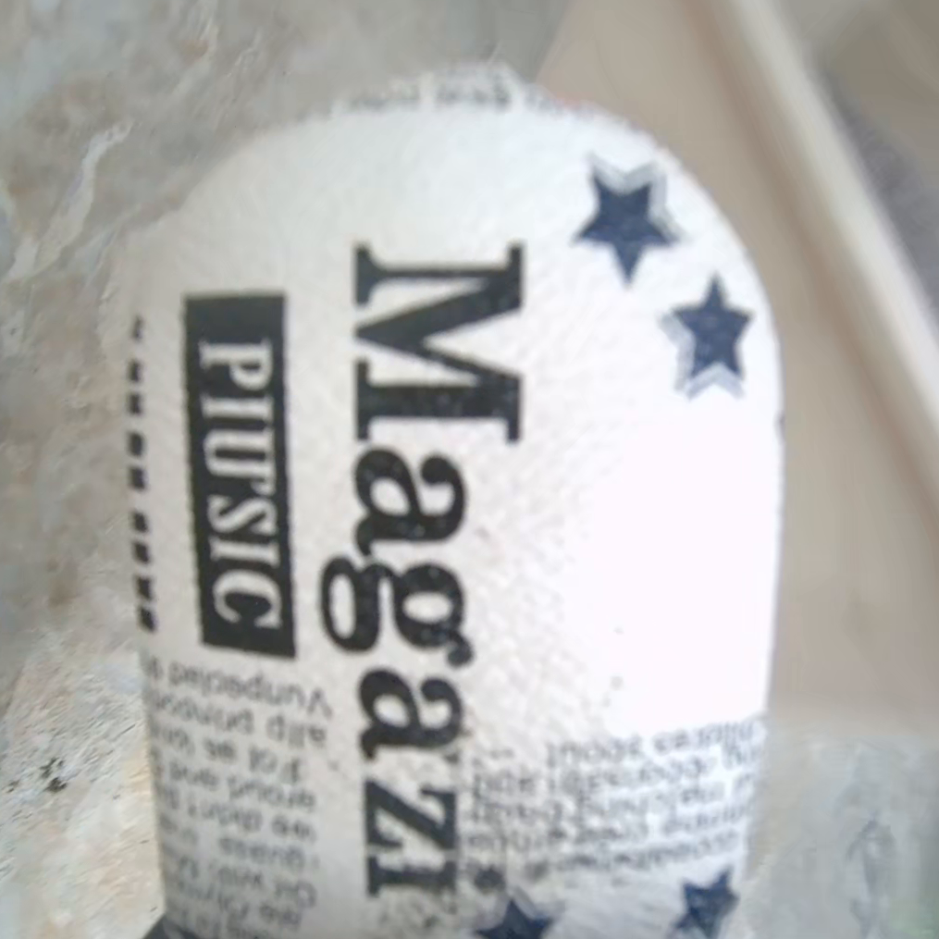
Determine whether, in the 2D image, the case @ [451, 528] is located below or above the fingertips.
above

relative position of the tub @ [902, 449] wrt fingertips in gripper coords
13.0 centimeters right, 3.2 centimeters up and 9.6 centimeters forward

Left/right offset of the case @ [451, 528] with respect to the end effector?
0.3 centimeters right

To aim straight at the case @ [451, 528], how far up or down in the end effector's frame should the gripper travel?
6.2 centimeters up

